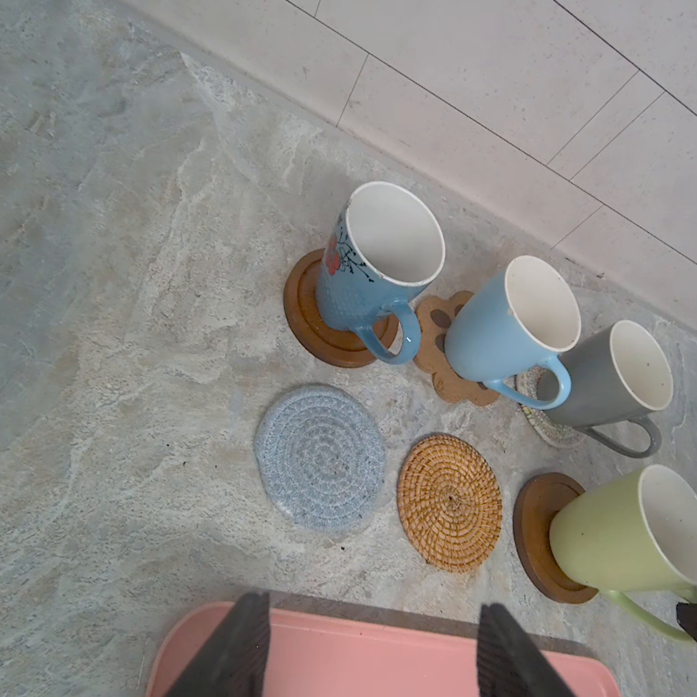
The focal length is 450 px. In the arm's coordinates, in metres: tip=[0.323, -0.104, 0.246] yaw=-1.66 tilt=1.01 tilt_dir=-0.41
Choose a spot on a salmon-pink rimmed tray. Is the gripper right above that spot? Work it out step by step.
Salmon-pink rimmed tray: at (352, 677)
Going straight down, the gripper lands at: (200, 610)
Offset right in the image ~ 0.108 m
Offset up in the image ~ -0.040 m
Image right, in the arm's axes = (cos(yaw), sin(yaw)) = (cos(-1.66), sin(-1.66)) = (-0.089, -0.996)
Image up, in the arm's axes = (-sin(yaw), cos(yaw)) = (0.996, -0.089)
Move = offset right * image right + offset up * image up = 0.108 * (-0.089, -0.996) + (-0.040) * (0.996, -0.089) = (-0.049, -0.104) m
Goal = tip + move = (0.323, -0.104) + (-0.049, -0.104) = (0.274, -0.208) m
Distance to move = sqrt((-0.049)**2 + (-0.104)**2) = 0.115 m
Lined up (within 0.02 m)? 0.115 >= 0.02, so no
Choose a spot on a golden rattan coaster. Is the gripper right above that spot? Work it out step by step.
Golden rattan coaster: at (450, 495)
Going straight down, the gripper lands at: (200, 610)
Offset right in the image ~ 0.196 m
Offset up in the image ~ 0.080 m
Image right, in the arm's axes = (cos(yaw), sin(yaw)) = (cos(-1.66), sin(-1.66)) = (-0.089, -0.996)
Image up, in the arm's axes = (-sin(yaw), cos(yaw)) = (0.996, -0.089)
Move = offset right * image right + offset up * image up = 0.196 * (-0.089, -0.996) + 0.080 * (0.996, -0.089) = (0.062, -0.202) m
Goal = tip + move = (0.323, -0.104) + (0.062, -0.202) = (0.385, -0.306) m
Distance to move = sqrt(0.062**2 + (-0.202)**2) = 0.211 m
Lined up (within 0.02 m)? 0.211 >= 0.02, so no
